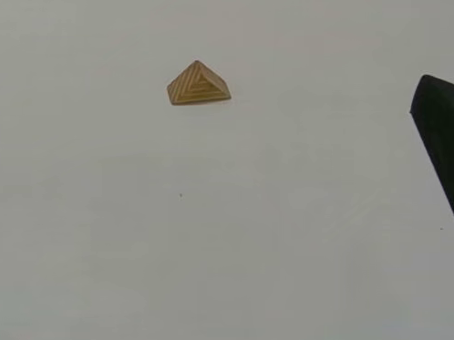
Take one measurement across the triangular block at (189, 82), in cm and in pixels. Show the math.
Actual size ≈ 4.3 cm
Edge pixels: (168, 86), (222, 78)
Size in pixels = √((222 − 168)² + (86 − 78)²) = 55 px
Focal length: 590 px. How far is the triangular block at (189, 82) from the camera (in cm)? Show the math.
Distance = focal length × actual size / size in pixels = 590 × 4.3 / 55 = 46.1 cm
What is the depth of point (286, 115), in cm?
44.9
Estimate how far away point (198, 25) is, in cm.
55.1
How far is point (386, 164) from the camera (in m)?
0.41
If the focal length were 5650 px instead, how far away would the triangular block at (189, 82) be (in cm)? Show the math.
Distance = focal length × actual size / size in pixels = 5650 × 4.3 / 55 = 441.7 cm
